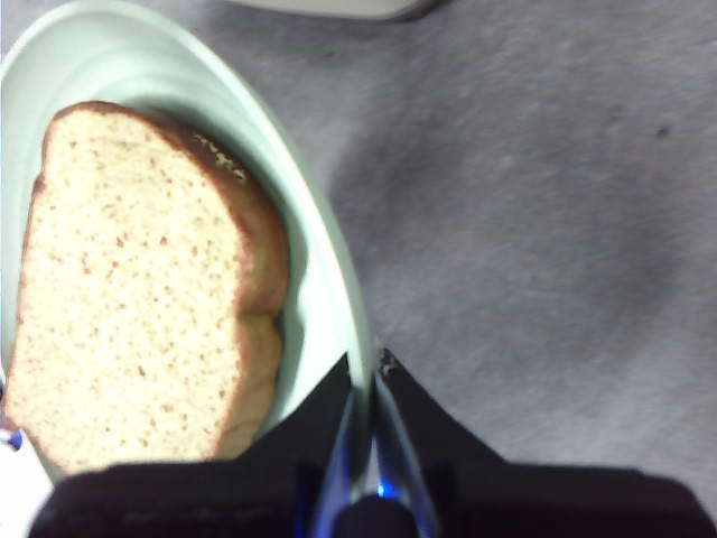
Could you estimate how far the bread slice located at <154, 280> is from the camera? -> The depth is 161 mm.
